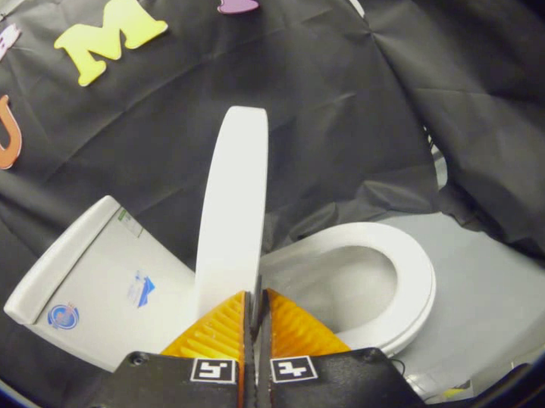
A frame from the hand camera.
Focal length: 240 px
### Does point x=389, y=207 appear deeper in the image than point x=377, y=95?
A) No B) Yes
B

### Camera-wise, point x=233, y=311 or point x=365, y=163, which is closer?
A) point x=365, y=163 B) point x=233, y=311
B

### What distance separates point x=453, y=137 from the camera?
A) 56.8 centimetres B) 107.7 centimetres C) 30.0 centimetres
A

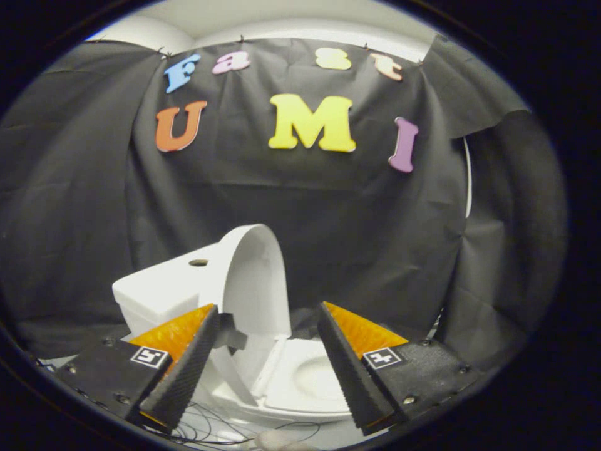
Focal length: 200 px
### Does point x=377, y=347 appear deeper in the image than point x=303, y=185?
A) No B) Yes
A

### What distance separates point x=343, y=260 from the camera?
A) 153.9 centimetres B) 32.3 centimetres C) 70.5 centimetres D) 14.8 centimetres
C

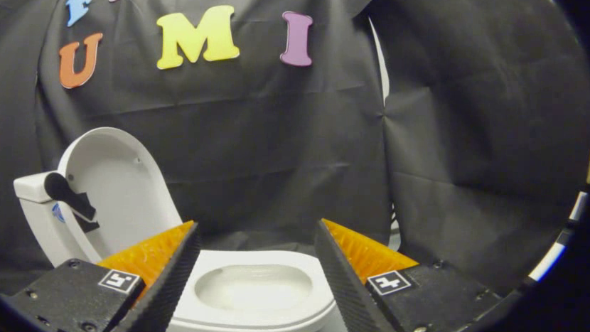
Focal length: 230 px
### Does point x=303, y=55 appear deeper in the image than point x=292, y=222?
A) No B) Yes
A

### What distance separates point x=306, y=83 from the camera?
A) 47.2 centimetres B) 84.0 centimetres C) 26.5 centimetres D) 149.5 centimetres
B

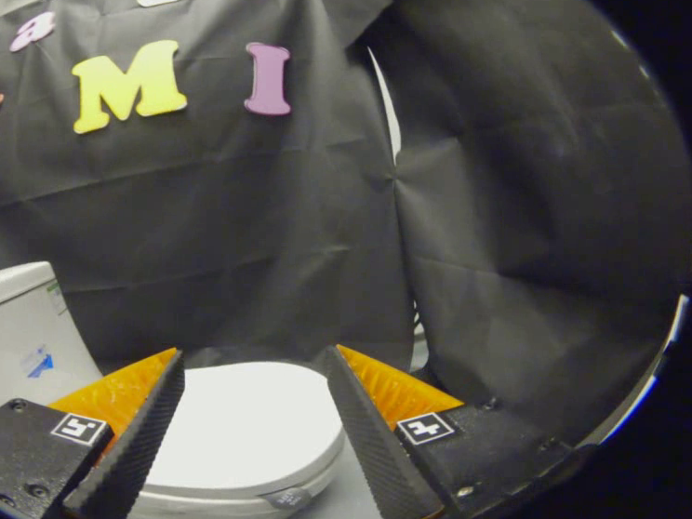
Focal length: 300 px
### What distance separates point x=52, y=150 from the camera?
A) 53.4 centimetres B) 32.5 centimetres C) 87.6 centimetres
A

